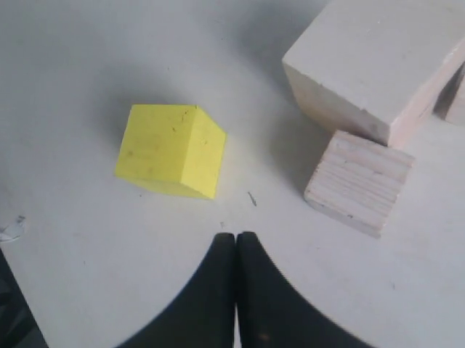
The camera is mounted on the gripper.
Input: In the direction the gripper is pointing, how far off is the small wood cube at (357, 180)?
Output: ~10.1 centimetres.
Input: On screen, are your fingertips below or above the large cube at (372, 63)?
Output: Below.
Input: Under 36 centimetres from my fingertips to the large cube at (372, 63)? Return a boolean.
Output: True
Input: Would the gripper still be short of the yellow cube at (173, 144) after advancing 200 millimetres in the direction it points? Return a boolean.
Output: False
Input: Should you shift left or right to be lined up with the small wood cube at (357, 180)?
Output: Right.
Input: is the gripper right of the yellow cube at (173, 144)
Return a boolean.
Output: True
